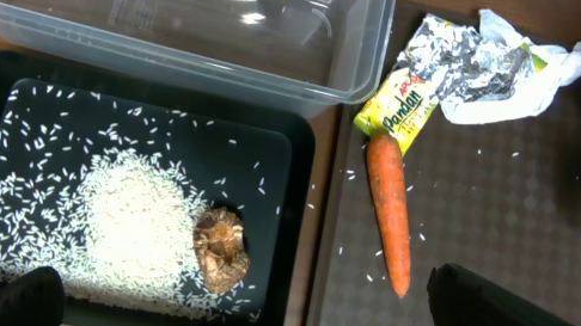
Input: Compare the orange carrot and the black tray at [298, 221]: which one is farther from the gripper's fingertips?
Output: orange carrot
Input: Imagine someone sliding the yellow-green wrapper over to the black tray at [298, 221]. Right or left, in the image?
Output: left
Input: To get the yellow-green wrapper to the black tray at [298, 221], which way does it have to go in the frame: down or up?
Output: down
